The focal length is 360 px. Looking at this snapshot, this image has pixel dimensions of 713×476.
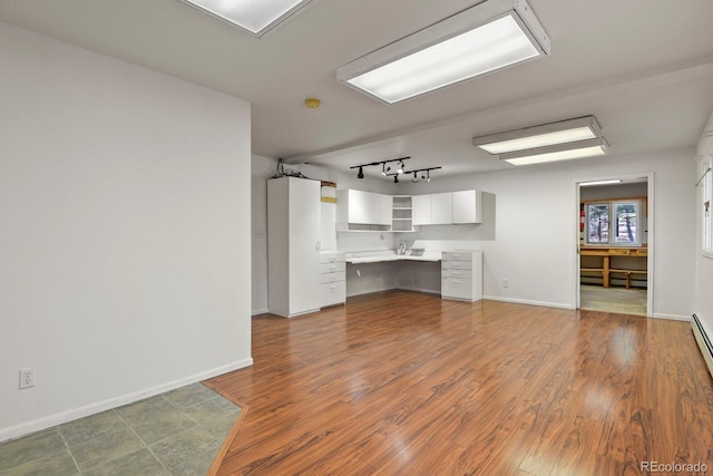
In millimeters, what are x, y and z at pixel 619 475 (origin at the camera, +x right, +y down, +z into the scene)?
(1354, 1219, 1841)

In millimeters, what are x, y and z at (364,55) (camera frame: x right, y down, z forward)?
(58, -1266, 2482)

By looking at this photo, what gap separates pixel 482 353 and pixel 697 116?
3352 millimetres

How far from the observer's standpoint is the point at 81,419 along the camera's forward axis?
2408 mm

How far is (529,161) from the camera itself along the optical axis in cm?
546

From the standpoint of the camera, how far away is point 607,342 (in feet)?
13.6

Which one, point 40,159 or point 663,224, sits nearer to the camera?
point 40,159

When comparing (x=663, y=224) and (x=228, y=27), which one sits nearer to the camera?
(x=228, y=27)

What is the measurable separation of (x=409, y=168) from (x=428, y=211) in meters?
1.23

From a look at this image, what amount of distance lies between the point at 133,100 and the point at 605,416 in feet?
13.4

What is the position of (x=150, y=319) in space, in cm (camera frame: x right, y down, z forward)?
(-159, 63, 278)

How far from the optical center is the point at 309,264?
18.3 feet

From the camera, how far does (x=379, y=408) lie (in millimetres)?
2566

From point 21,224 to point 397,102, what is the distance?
279 centimetres

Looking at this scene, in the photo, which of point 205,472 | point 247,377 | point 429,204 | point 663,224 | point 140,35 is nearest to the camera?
point 205,472

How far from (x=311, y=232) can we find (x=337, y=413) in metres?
3.42

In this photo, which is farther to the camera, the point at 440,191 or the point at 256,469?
the point at 440,191

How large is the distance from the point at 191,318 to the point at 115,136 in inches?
59.8

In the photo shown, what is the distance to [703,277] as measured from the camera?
13.7 feet

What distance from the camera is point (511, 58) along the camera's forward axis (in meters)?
2.32

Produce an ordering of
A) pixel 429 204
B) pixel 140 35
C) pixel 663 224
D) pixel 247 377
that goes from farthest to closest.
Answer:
1. pixel 429 204
2. pixel 663 224
3. pixel 247 377
4. pixel 140 35

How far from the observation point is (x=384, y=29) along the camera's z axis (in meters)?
2.19

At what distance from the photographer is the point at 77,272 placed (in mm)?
2438
